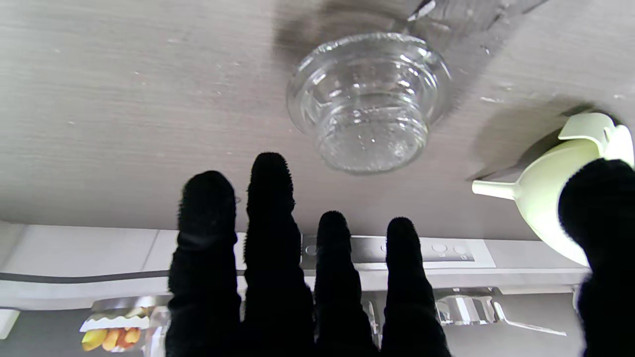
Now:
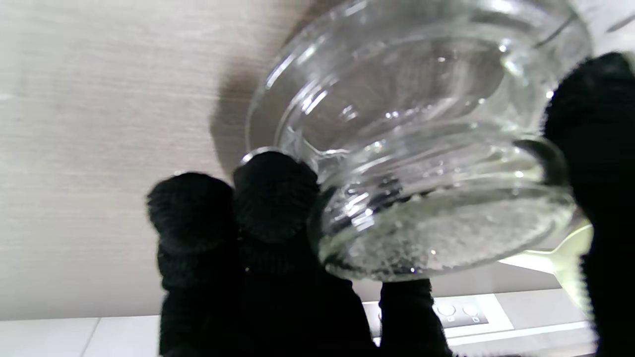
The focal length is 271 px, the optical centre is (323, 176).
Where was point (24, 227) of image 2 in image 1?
[143, 134]
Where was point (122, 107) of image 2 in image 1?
[236, 50]
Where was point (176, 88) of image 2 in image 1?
[270, 40]
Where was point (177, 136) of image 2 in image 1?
[262, 70]
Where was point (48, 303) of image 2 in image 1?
[126, 210]
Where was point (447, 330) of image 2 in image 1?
[437, 263]
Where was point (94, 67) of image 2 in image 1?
[230, 26]
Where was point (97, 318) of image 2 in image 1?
[157, 230]
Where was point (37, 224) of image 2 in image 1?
[153, 132]
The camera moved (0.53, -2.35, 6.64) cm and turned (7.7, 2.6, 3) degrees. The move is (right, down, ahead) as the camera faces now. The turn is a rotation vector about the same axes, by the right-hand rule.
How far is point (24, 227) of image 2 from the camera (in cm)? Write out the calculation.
Match in image 1: (143, 134)
Lens distortion: too large to triangulate
Depth ≈ 13.6 cm
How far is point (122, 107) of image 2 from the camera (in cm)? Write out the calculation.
Match in image 1: (236, 50)
Lens distortion: small
Corrected for the turn = (236, 50) rotated by (-7.7, -2.6, -3) degrees = (222, 95)
Shift in x = 222 - 122 = 100 px
Pixels from centre = 222 - 323 = -101 px
Depth = (focal length * move right - pixels from centre * move ahead) / shift = (271 * 0.53 - (-101) * 6.64) / 100 = (143.63 - (-670.64)) / 100 = 814.27 / 100 = 8.1 cm
